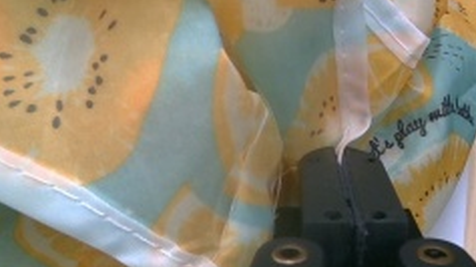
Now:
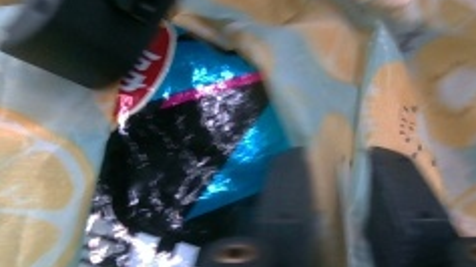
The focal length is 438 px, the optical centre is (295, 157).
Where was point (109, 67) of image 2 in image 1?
moved
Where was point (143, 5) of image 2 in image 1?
moved
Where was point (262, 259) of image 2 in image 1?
on the gripper
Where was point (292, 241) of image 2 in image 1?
on the gripper
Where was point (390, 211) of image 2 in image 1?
on the gripper
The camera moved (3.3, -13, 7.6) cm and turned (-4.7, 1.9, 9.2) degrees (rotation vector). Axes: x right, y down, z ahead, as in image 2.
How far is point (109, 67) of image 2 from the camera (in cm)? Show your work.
Match in image 1: it moved, so can't triangulate
Depth ≈ 7.4 cm
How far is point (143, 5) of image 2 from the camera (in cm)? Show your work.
Match in image 1: it moved, so can't triangulate
Depth ≈ 7.3 cm
